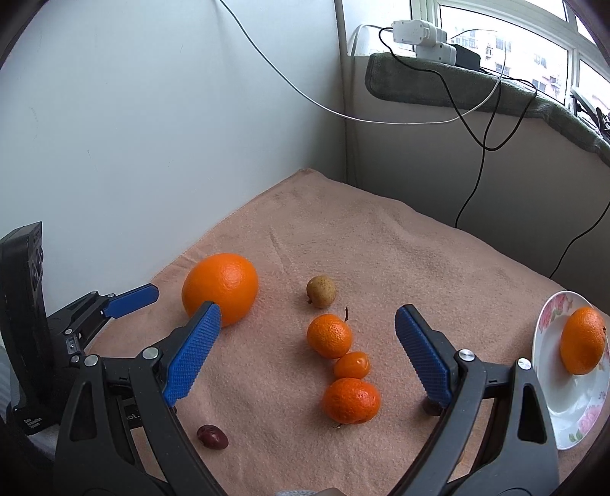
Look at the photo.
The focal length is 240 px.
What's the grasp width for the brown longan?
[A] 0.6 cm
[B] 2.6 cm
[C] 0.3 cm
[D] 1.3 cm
[B] 2.6 cm
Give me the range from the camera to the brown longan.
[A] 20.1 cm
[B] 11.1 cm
[A] 20.1 cm
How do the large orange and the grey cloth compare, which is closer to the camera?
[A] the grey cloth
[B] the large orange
[B] the large orange
